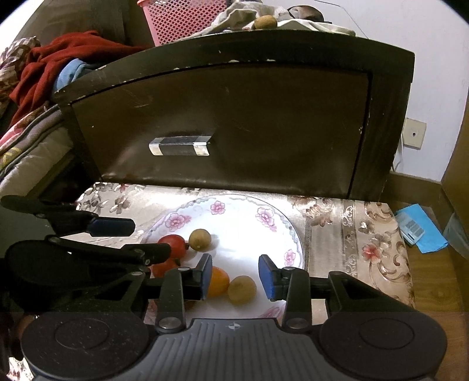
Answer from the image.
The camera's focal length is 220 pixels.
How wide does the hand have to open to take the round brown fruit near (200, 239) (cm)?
around 2.5 centimetres
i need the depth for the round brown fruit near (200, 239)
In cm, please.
around 23.6 centimetres
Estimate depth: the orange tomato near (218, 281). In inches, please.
around 7.5 inches
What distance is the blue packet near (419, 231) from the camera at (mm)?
around 509 millimetres
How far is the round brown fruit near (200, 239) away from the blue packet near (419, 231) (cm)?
around 68.9 centimetres
